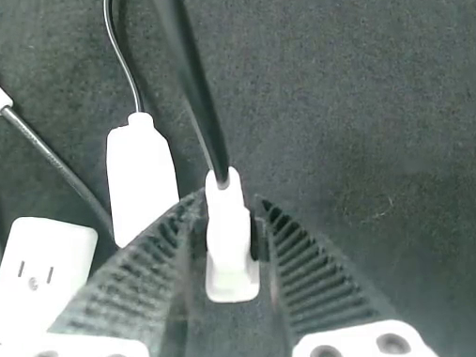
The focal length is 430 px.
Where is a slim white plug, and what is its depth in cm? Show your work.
Location: (228, 256)
Opposite edges: (207, 234), (250, 234)
Size in the image = 250 - 207 = 43 px
Physical size ≈ 1.2 cm
Distance from the camera = focal length * physical size / size in the image = 430 * 1.2 / 43 = 12.0 cm
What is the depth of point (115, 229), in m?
0.16
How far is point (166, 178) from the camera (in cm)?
17.3
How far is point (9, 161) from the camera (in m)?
0.20
